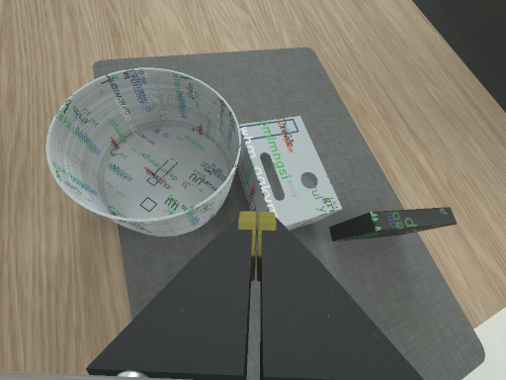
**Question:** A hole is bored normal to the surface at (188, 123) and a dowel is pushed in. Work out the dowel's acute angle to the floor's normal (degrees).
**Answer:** Roughly 86°.

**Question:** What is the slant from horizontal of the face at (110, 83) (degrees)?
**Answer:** Roughly 90°.

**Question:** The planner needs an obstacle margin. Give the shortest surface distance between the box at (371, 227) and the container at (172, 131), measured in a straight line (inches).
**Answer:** Roughly 4 inches.

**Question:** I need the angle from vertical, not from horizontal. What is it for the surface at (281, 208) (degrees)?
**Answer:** Roughly 90°.

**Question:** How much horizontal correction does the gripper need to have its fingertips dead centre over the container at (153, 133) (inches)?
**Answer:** Roughly 3 inches.

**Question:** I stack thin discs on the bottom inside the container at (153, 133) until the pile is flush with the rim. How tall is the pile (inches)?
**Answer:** Roughly 2 inches.

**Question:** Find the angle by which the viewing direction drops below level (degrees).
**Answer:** Roughly 66°.

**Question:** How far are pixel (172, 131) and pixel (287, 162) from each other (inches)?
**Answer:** Roughly 4 inches.

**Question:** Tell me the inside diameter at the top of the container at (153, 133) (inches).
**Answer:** Roughly 4 inches.

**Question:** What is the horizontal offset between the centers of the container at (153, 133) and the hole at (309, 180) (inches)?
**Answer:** Roughly 4 inches.

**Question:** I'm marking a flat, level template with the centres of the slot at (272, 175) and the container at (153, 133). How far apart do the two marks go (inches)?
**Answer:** Roughly 3 inches.

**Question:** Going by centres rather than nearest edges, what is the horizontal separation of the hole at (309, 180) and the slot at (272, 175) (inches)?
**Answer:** Roughly 1 inch.

